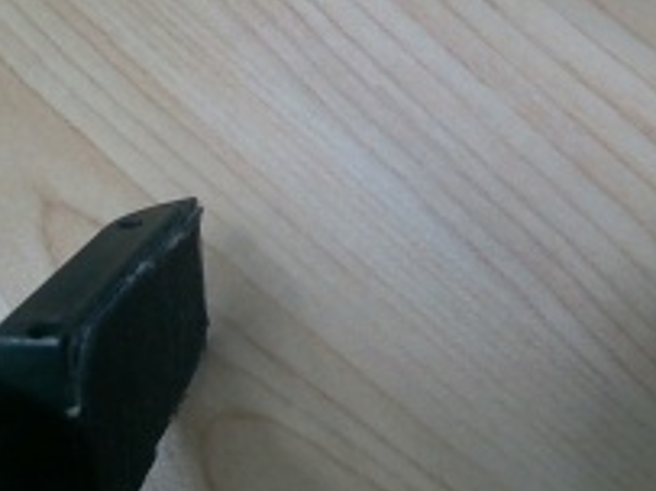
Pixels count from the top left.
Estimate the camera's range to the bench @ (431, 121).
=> roughly 12.1 cm
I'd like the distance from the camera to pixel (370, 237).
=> roughly 11.2 cm
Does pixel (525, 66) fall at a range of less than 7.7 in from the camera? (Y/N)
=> Y
